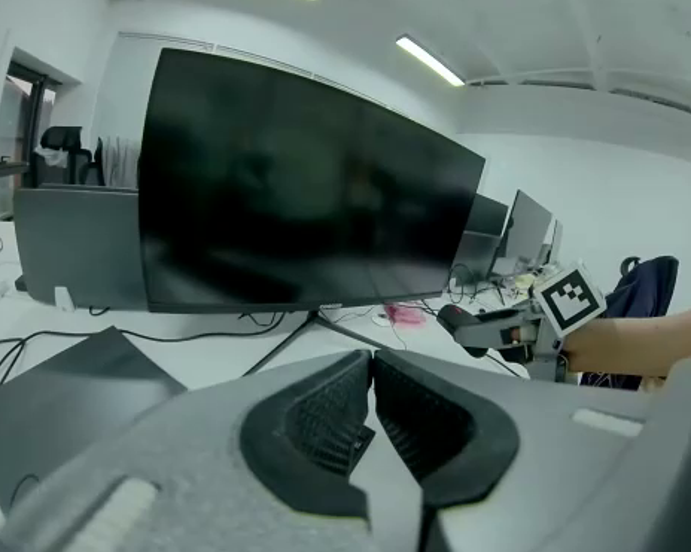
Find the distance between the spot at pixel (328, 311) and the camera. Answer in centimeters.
61.0 cm
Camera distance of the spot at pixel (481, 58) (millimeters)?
2099 mm
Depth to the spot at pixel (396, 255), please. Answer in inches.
17.3 in
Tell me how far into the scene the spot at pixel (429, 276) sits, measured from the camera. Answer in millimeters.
512 mm
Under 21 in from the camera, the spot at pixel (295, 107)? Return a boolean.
true
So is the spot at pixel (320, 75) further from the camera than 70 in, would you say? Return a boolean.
true
